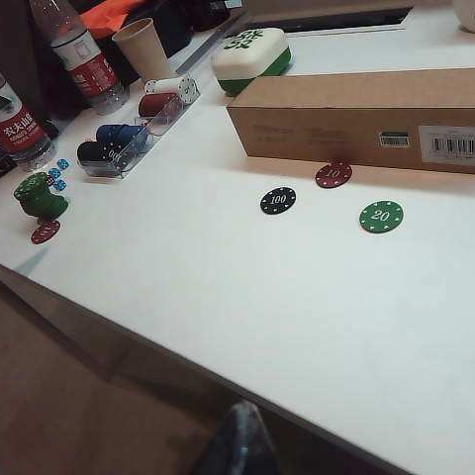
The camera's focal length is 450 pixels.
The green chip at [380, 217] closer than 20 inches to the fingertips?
yes

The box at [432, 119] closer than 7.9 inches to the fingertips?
no

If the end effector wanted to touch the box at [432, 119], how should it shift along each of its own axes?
5.0 inches right, 1.3 inches down and 12.5 inches forward

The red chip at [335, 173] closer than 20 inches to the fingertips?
yes

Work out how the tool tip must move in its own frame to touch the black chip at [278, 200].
0.2 inches left, 5.1 inches down and 13.9 inches forward

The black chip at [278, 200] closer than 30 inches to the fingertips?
yes

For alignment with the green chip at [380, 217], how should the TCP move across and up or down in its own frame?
3.4 inches right and 4.4 inches down

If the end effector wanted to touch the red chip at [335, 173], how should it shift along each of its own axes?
2.1 inches right, 4.1 inches down and 14.4 inches forward

